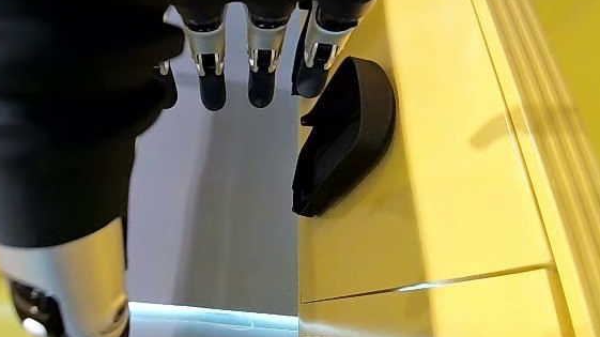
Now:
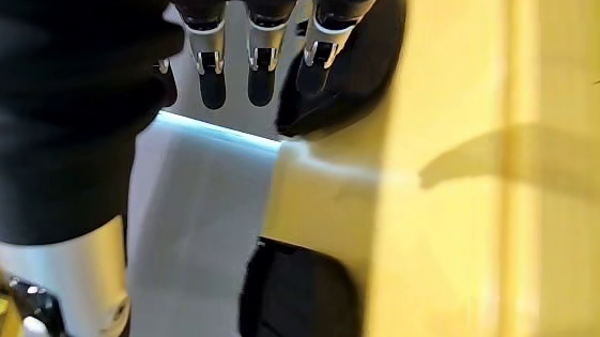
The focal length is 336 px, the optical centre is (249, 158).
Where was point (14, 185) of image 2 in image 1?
on the gripper
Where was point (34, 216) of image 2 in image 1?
on the gripper
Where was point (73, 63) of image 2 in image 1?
on the gripper
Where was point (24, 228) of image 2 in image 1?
on the gripper
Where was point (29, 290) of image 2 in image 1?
on the gripper
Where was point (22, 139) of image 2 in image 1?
on the gripper
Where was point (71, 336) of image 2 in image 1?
on the gripper
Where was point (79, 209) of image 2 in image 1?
on the gripper
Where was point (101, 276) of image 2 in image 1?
on the gripper
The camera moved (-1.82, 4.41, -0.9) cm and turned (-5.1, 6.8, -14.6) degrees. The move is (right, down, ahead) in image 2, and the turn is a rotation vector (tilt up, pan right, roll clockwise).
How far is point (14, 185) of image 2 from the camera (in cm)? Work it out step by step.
In image 1: it moves with the camera, so can't triangulate
Depth by eye: about 5.6 cm
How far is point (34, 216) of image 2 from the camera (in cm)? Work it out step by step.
In image 1: it moves with the camera, so can't triangulate
Depth by eye: about 6.0 cm
